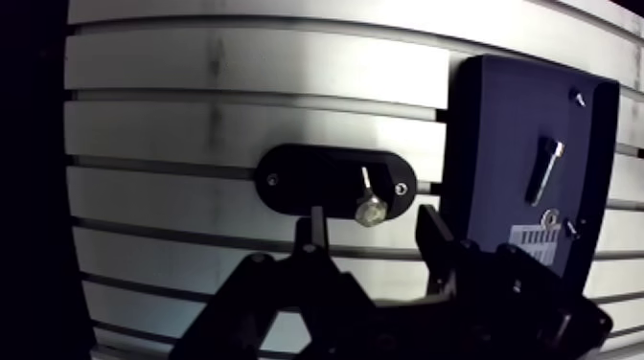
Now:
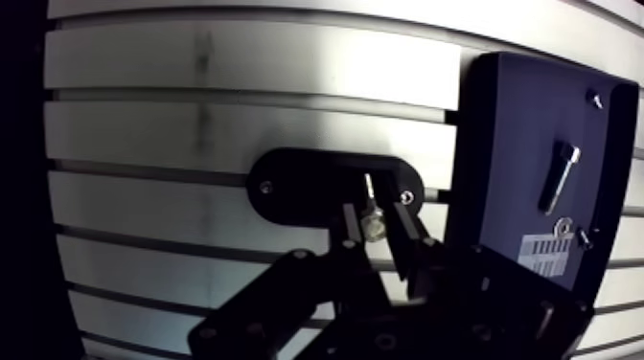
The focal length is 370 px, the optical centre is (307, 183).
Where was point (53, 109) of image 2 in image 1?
[72, 108]
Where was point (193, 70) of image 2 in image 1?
[205, 73]
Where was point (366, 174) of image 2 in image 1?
[363, 167]
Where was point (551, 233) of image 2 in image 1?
[538, 223]
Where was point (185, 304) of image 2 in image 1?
[195, 292]
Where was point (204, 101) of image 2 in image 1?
[215, 102]
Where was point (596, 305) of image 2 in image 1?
[587, 295]
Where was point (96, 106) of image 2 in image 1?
[114, 106]
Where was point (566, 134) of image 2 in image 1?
[551, 130]
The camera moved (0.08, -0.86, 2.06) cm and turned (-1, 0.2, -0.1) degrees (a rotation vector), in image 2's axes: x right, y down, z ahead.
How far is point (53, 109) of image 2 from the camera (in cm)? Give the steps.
Same point in image 1: (72, 108)
Lens distortion: too large to triangulate
Depth by eye ≈ 20.5 cm
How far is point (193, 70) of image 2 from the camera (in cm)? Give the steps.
Same point in image 1: (205, 73)
Lens distortion: too large to triangulate
Depth by eye ≈ 20.1 cm
